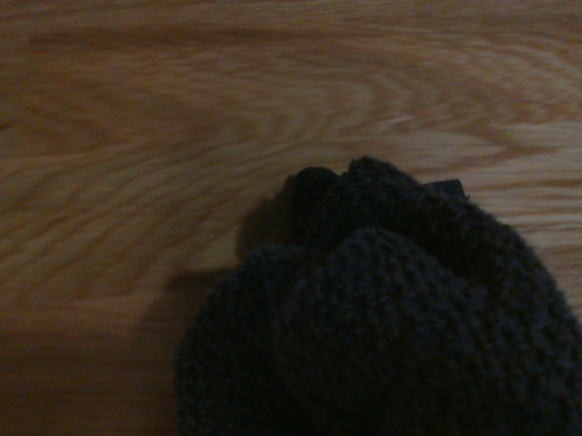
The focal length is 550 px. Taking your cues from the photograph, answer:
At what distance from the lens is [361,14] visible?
227mm

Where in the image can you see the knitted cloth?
(390, 337)

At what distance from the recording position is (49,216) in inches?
7.50

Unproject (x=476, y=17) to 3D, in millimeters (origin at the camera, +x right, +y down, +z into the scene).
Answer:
(77, -82, 233)

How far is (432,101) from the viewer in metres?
0.218

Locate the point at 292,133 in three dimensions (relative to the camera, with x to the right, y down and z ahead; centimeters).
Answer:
(0.0, -3.0, 20.7)

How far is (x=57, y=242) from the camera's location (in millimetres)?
189

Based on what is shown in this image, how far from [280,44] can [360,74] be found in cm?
3.4

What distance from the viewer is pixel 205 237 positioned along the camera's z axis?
194mm

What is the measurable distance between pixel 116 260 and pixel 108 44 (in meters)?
0.084

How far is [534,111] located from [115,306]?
0.573ft

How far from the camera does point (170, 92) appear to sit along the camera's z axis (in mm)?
207

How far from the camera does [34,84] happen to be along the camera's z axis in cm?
20.3

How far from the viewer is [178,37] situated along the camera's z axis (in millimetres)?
215

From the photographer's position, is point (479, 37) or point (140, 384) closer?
point (140, 384)

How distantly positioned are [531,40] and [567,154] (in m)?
0.052
